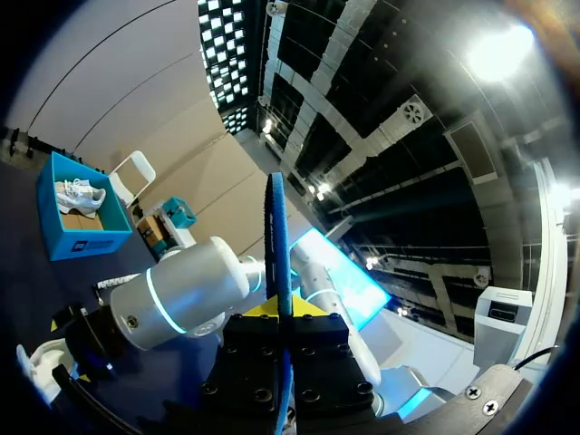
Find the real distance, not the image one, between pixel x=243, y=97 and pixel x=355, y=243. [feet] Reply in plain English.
The vector from pixel x=243, y=97 to pixel x=355, y=243 has a length of 24.1 feet.

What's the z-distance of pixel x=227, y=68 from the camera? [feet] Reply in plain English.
From where the picture was taken, pixel x=227, y=68 is about 14.2 feet away.

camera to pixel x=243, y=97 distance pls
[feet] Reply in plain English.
Pixel x=243, y=97 sits 19.5 feet from the camera.

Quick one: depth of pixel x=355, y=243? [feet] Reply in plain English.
In camera coordinates, pixel x=355, y=243 has a depth of 25.1 feet.

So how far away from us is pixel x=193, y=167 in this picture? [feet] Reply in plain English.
Pixel x=193, y=167 is at a depth of 7.8 feet.

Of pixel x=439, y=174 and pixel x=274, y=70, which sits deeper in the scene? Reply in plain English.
Checking pixel x=439, y=174 against pixel x=274, y=70, the farther from the camera turns out to be pixel x=274, y=70.

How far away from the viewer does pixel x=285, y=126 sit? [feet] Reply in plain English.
Relative to the camera, pixel x=285, y=126 sits at a depth of 20.9 feet.

